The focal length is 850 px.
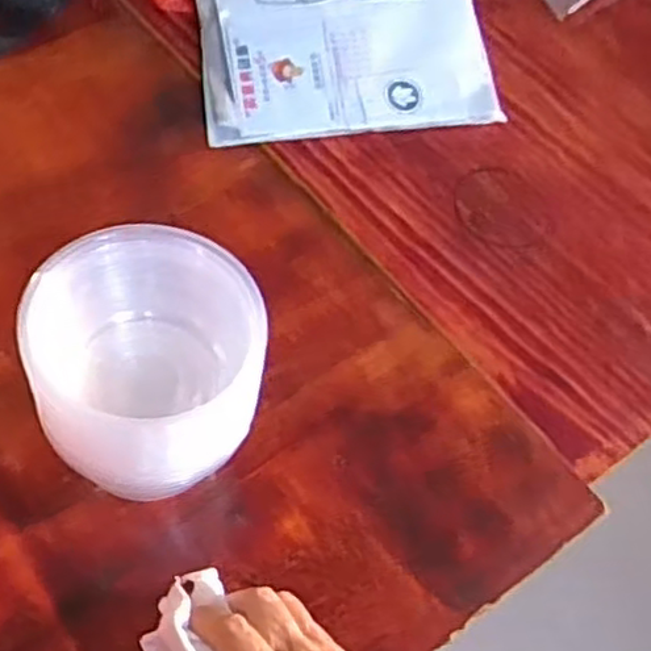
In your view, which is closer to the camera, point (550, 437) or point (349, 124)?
point (550, 437)

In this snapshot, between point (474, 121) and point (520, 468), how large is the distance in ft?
0.94

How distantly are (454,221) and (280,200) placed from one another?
4.90 inches

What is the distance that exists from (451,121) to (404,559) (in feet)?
1.15

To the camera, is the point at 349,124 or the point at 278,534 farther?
the point at 349,124

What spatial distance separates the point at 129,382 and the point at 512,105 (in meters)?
0.41

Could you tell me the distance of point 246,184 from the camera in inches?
24.76

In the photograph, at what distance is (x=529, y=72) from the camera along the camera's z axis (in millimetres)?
755

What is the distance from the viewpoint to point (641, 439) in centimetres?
57.1

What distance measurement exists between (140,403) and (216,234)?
18.1 cm

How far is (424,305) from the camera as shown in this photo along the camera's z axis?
1.964ft

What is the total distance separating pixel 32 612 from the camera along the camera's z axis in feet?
1.44

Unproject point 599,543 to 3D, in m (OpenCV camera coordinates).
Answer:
(0.368, 0.301, 1.190)

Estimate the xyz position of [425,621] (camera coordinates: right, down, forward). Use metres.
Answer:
(0.056, 0.168, 0.476)

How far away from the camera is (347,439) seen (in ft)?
1.74

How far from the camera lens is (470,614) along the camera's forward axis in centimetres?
48.4

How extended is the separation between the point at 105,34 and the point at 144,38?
0.099 feet

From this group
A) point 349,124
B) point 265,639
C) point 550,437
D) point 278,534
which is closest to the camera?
point 265,639

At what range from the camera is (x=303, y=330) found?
1.879 ft

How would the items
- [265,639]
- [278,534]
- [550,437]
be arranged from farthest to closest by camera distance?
[550,437]
[278,534]
[265,639]

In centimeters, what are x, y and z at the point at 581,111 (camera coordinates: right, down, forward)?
(19.7, -16.3, 73.3)

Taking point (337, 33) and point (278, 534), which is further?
point (337, 33)

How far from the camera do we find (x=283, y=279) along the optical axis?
1.946ft
